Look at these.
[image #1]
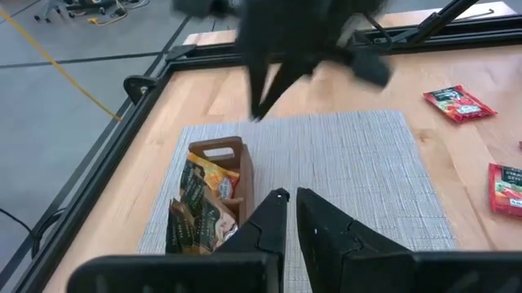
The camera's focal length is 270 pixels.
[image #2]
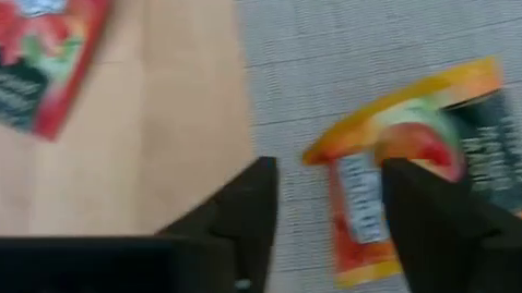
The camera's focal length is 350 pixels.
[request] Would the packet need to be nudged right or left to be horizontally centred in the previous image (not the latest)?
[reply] left
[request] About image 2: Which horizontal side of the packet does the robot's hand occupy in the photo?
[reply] right
